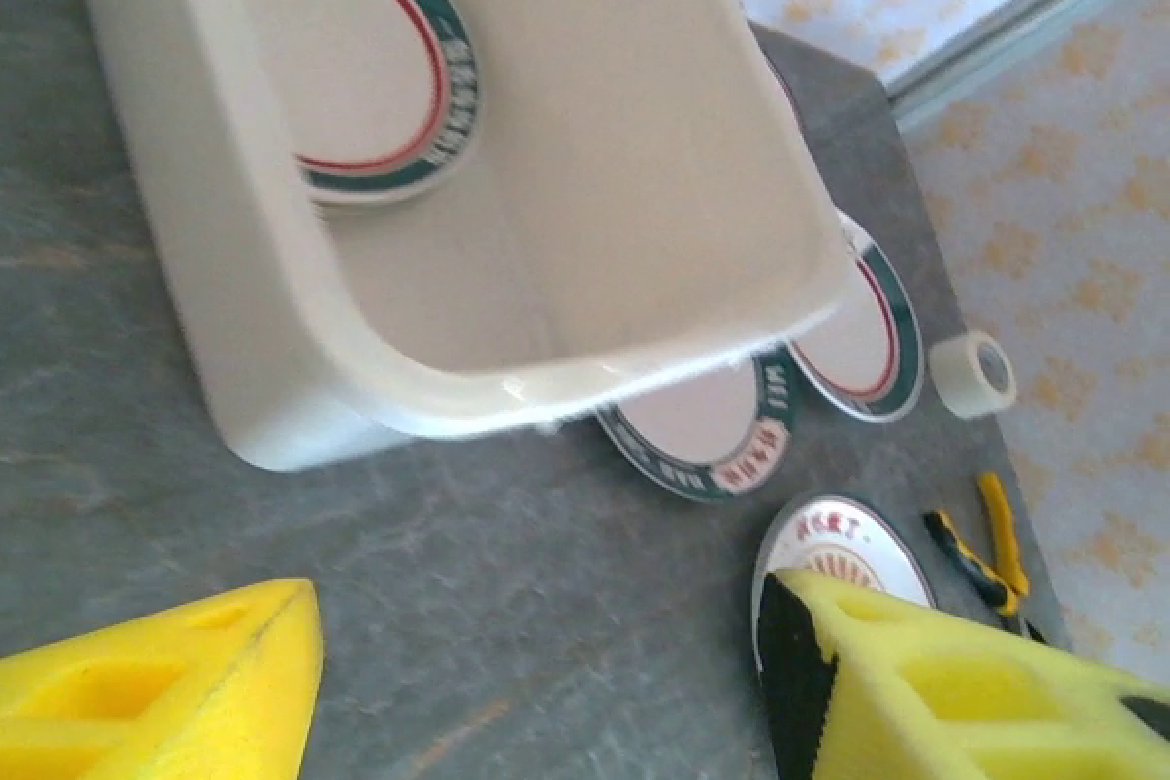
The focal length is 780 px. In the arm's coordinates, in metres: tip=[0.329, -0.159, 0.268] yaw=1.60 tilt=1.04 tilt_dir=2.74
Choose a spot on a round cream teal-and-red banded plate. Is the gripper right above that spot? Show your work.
Round cream teal-and-red banded plate: at (367, 48)
Spot straight below the gripper: (155, 675)
Offset right in the image ≈ 0.040 m
Offset up in the image ≈ 0.301 m
Image right, in the arm's axes = (cos(yaw), sin(yaw)) = (cos(1.60), sin(1.60)) = (-0.029, 1.000)
Image up, in the arm's axes = (-sin(yaw), cos(yaw)) = (-1.000, -0.029)
Move = offset right * image right + offset up * image up = 0.040 * (-0.029, 1.000) + 0.301 * (-1.000, -0.029) = (-0.302, 0.031) m
Target = tip + move = (0.329, -0.159) + (-0.302, 0.031) = (0.027, -0.128) m
Length of the move = sqrt((-0.302)^2 + 0.031^2) = 0.304 m
Lined up (within 0.02 m)? 0.304 >= 0.02, so no
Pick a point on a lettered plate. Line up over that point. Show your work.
Lettered plate: at (708, 434)
Spot straight below the gripper: (155, 675)
Offset right in the image ≈ 0.285 m
Offset up in the image ≈ 0.139 m
Image right, in the arm's axes = (cos(yaw), sin(yaw)) = (cos(1.60), sin(1.60)) = (-0.029, 1.000)
Image up, in the arm's axes = (-sin(yaw), cos(yaw)) = (-1.000, -0.029)
Move = offset right * image right + offset up * image up = 0.285 * (-0.029, 1.000) + 0.139 * (-1.000, -0.029) = (-0.147, 0.281) m
Target = tip + move = (0.329, -0.159) + (-0.147, 0.281) = (0.182, 0.122) m
Length of the move = sqrt((-0.147)^2 + 0.281^2) = 0.317 m
Lined up already (within 0.02 m)? 0.317 >= 0.02, so no
